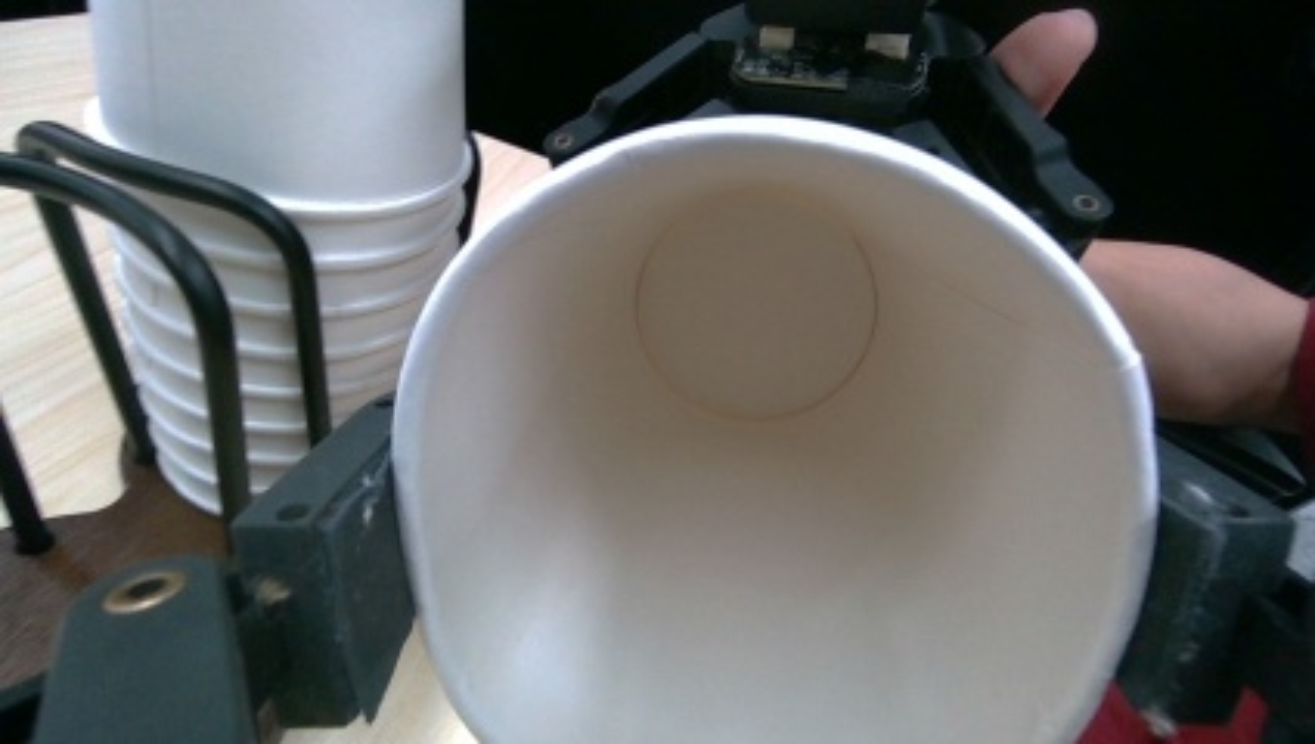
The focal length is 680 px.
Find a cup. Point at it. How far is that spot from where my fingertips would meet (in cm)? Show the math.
Where the fingertips would meet: at (715, 417), depth ~ 11.4 cm
Cup: at (761, 466), depth ~ 14.0 cm
Forward = object depth - fingertip depth = 14.0 - 11.4 = 2.6 cm
Right of the fingertips ~ 1.2 cm
Down from the fingertips ~ 1.2 cm
Distance = sqrt(forward**2 + right**2 + down**2) = sqrt(2.6**2 + 1.2**2 + 1.2**2) = 3.1 cm
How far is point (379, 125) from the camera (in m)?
0.153
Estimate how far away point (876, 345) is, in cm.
13.7
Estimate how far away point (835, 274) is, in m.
0.135
